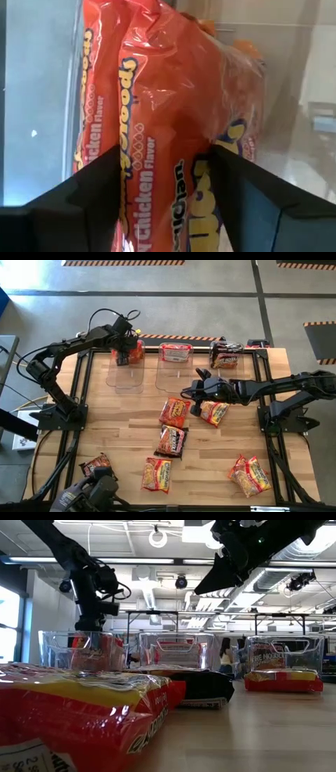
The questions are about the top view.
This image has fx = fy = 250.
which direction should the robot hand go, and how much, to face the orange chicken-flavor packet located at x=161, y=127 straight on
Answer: left 0.6 cm, up 2.4 cm
